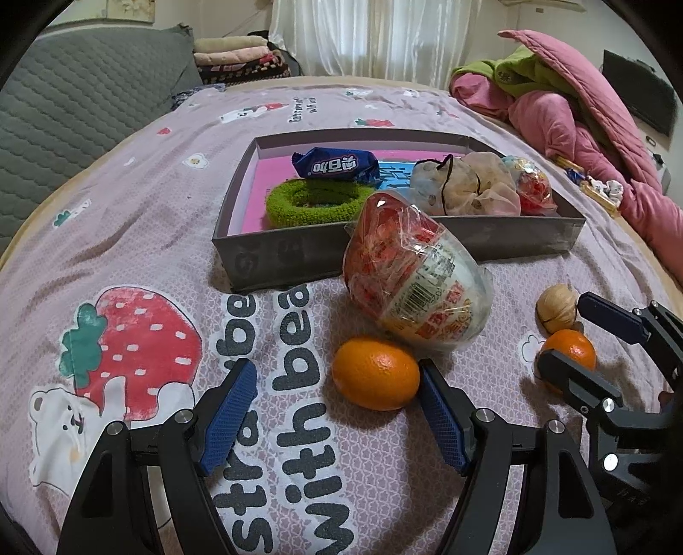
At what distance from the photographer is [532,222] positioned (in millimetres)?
146

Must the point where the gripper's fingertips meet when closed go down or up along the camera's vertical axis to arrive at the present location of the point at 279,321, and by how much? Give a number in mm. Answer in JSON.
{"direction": "up", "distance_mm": 20}

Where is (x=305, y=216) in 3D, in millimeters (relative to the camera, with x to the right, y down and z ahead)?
(-20, -46, 156)

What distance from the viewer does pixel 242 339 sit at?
0.12 metres

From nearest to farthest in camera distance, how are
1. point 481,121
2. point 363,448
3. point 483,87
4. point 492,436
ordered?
point 492,436 < point 363,448 < point 481,121 < point 483,87

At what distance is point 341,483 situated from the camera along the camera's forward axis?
0.08 meters

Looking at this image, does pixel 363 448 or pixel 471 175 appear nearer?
pixel 363 448

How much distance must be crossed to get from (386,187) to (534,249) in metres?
0.14

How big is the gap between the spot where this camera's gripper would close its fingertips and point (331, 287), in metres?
0.04

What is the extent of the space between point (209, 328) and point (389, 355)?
0.09 metres

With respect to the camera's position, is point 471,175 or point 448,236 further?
point 471,175

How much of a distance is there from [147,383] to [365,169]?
0.627 feet

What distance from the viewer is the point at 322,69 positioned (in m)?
1.87

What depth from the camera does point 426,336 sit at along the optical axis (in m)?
0.10

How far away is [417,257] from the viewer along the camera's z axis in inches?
3.70

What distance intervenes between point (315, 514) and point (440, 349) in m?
0.09

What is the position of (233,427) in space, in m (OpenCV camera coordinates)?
(-0.039, 0.050, 0.083)

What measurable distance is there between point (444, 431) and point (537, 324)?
0.360 ft

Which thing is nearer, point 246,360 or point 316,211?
point 246,360

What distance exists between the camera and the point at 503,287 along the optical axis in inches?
5.79

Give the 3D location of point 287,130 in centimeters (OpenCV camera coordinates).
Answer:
(-8.0, -26.0, 36.2)

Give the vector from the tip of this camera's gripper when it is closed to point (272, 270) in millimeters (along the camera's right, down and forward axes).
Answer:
(-36, -47, 10)

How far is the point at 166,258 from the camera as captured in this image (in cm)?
17.0

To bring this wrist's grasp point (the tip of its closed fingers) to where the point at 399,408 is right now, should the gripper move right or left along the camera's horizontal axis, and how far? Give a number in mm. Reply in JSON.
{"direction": "right", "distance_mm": 28}

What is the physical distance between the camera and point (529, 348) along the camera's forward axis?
123 millimetres

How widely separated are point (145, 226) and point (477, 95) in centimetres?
107.6

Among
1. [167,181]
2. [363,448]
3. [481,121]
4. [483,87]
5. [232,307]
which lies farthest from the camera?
[483,87]
